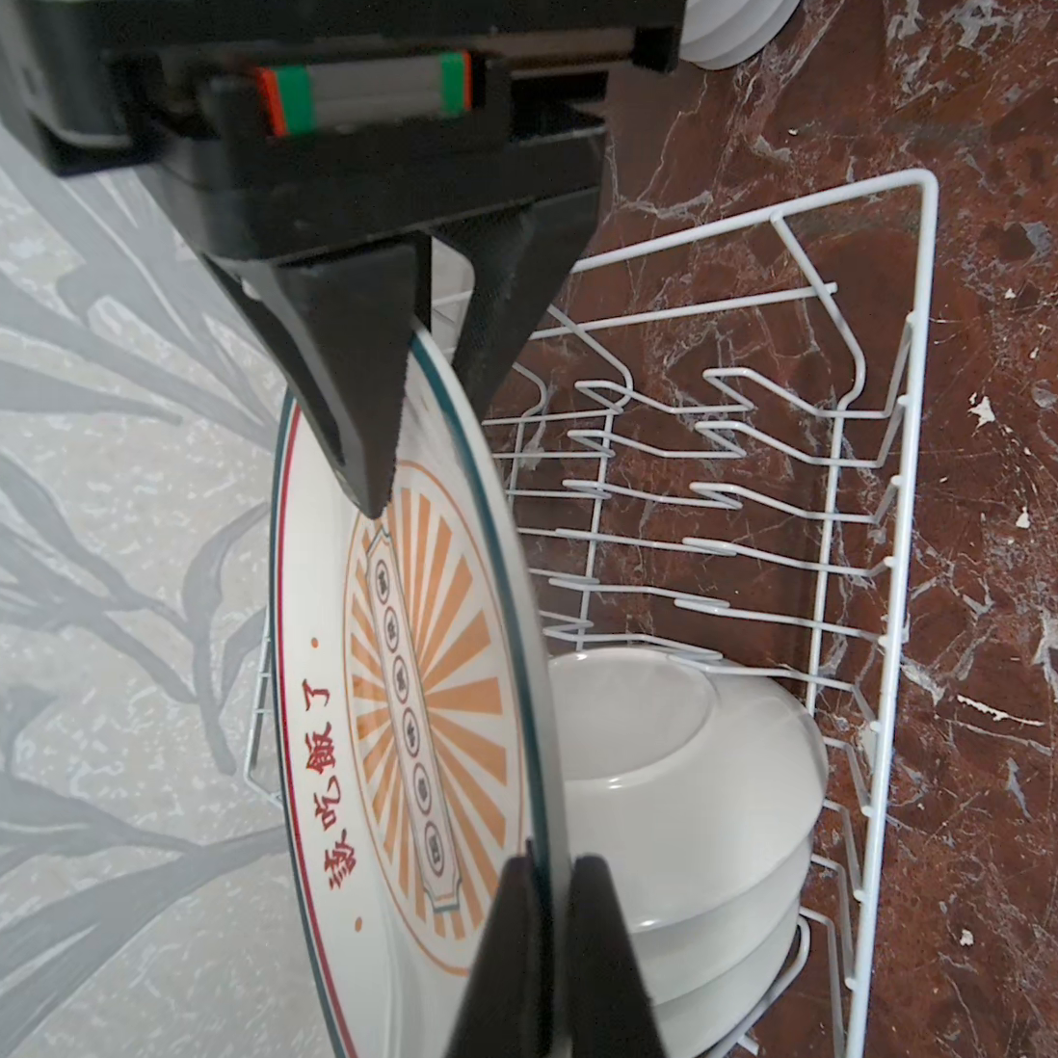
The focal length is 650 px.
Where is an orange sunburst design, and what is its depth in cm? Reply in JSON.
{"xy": [451, 619], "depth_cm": 14.8}
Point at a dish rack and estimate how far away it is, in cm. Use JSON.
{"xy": [753, 435], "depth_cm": 36.9}
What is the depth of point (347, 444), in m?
0.132
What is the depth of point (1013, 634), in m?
0.285
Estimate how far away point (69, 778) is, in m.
0.428
